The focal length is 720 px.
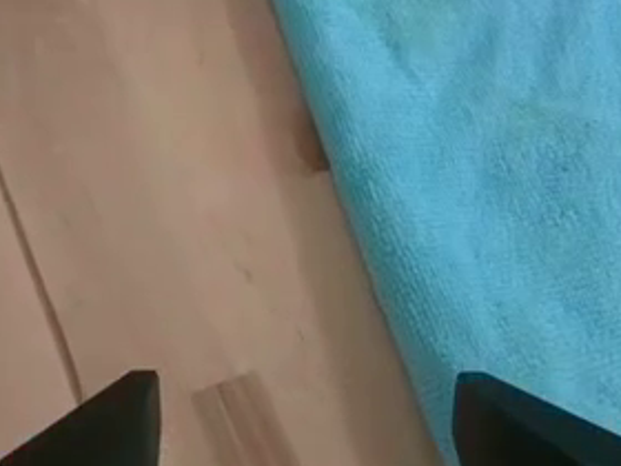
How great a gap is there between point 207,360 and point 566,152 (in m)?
0.119

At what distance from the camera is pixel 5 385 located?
15.9 centimetres

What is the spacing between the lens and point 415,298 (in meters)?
0.184

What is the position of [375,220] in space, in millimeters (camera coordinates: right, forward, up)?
(17, 192, 3)

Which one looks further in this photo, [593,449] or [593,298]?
[593,298]

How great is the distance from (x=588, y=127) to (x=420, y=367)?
0.301 feet

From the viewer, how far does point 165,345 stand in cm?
17.0

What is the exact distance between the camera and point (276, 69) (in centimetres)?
21.1

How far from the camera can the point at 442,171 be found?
20.2 centimetres

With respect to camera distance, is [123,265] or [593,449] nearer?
[593,449]

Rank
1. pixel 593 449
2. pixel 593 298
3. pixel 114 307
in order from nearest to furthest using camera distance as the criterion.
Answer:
1. pixel 593 449
2. pixel 114 307
3. pixel 593 298

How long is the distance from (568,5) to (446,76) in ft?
0.171

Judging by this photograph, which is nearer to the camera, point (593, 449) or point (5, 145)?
point (593, 449)

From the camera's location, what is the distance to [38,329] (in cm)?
16.6

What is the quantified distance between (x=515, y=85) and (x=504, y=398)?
0.470ft

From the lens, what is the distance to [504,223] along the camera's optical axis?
0.199m

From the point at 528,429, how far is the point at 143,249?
0.385 feet

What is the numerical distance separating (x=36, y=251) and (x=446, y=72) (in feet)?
0.415

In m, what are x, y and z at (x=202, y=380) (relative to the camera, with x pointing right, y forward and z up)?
(-0.026, 0.168, -0.035)

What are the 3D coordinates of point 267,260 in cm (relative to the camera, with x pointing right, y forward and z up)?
(-1.1, 18.4, -0.7)

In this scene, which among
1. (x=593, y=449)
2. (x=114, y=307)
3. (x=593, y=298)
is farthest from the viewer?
(x=593, y=298)

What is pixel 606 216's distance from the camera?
0.206 metres

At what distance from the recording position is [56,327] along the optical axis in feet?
0.549
